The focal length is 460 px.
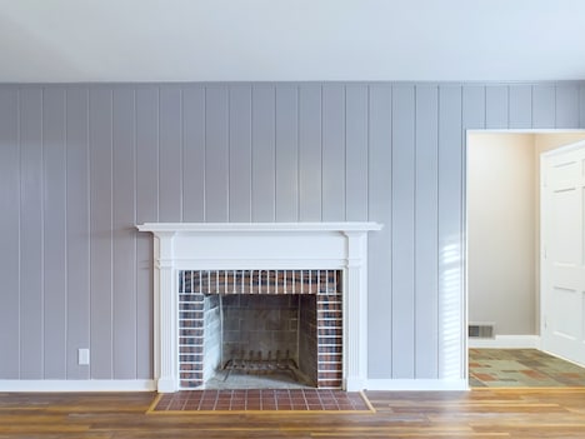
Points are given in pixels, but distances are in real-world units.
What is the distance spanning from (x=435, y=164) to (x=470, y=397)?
1.71m

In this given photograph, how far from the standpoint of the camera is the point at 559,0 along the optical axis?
2410 mm

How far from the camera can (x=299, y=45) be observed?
288 cm

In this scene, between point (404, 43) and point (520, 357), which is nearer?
point (404, 43)

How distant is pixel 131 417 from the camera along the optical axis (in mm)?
2883

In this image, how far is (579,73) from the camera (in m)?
3.50

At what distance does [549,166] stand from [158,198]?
12.5 ft

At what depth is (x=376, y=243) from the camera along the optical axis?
3.55 meters

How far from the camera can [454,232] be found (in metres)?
3.61

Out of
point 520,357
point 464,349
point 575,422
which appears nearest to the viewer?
point 575,422

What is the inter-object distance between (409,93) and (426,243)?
1.14 metres

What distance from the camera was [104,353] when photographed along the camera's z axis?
3.36 m

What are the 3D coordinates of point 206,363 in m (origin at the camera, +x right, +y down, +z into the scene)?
(-0.66, 1.11, 3.52)

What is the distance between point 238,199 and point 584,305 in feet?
10.6

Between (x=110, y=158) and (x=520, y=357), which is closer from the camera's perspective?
(x=110, y=158)

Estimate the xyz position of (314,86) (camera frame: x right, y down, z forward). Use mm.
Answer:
(157, -994, 3540)

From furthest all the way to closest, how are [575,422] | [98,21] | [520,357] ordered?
[520,357] → [575,422] → [98,21]

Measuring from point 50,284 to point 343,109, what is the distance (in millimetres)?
2554

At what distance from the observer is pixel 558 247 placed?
4.64 m

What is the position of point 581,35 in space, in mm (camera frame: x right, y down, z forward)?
(1664, -1060, 2846)

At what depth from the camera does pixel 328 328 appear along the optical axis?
349 cm

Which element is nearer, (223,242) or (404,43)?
(404,43)

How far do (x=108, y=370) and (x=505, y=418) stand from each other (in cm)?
276
